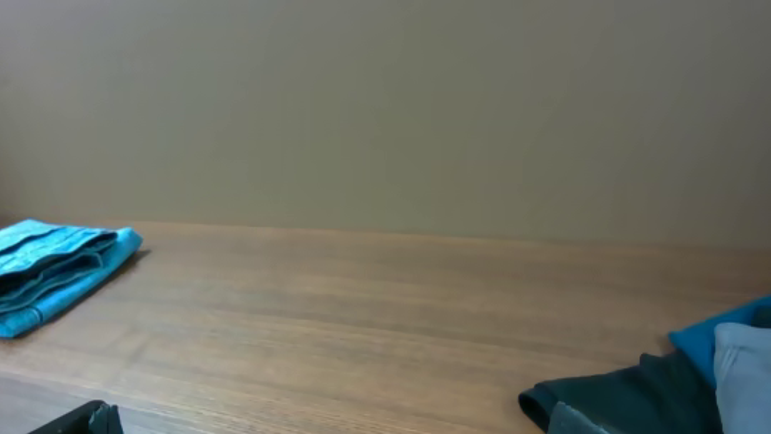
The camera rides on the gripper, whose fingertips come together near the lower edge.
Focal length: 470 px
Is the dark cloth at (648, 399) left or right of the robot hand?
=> Should be right.
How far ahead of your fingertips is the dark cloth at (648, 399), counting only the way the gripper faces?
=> Approx. 18.3 cm.
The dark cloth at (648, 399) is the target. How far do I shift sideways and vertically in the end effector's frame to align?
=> Shift 22.0 cm to the right and 15.6 cm down.
